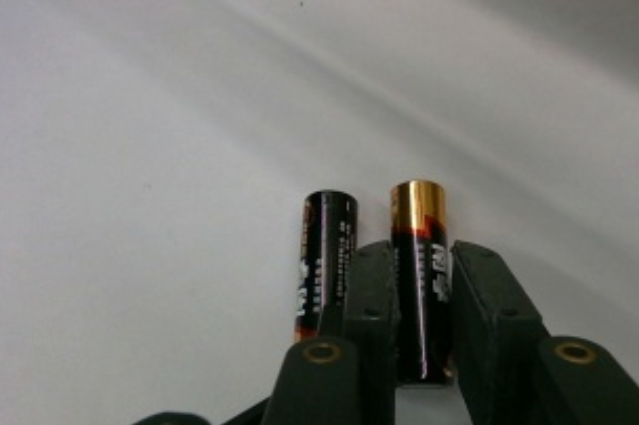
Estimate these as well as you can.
From this photo, how wide is the gold cap (cm)?

1.1

What's the depth of the gold cap in this frame (cm)?

9.7

